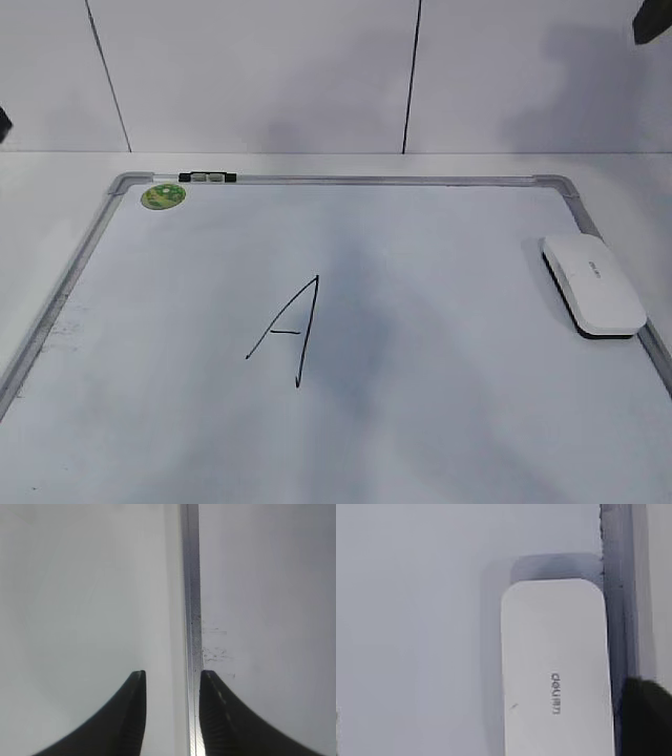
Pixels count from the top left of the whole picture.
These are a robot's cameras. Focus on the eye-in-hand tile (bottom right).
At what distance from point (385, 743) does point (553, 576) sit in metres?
0.15

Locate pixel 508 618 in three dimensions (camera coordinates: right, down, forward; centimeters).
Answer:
(0.2, -0.7, 37.4)

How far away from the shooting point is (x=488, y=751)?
39.8cm

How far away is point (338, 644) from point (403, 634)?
0.146 ft

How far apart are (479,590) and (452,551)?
0.03 metres

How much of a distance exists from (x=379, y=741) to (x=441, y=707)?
45 millimetres

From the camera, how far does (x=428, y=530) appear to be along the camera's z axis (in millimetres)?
412

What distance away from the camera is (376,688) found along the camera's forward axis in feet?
1.34

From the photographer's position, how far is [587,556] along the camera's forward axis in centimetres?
40.0

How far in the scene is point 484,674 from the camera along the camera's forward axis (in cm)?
40.2

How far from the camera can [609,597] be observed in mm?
397

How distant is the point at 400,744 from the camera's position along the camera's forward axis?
1.326 feet

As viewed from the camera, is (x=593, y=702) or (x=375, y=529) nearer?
(x=593, y=702)

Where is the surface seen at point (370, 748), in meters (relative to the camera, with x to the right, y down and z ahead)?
(-0.084, 0.075, 0.406)

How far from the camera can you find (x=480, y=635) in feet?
1.32
